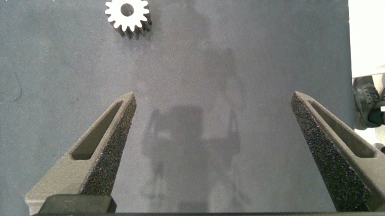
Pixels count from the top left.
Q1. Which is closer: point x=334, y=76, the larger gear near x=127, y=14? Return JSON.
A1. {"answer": "larger gear near x=127, y=14"}

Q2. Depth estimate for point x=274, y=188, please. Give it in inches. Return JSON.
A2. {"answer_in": 11.1}

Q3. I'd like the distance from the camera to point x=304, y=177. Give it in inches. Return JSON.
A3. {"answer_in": 11.3}

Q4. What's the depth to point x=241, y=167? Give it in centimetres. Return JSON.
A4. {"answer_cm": 27.9}

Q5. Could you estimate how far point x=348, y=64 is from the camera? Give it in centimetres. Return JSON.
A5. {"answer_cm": 29.3}

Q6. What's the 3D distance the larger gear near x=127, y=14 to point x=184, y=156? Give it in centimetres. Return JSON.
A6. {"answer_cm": 19.6}

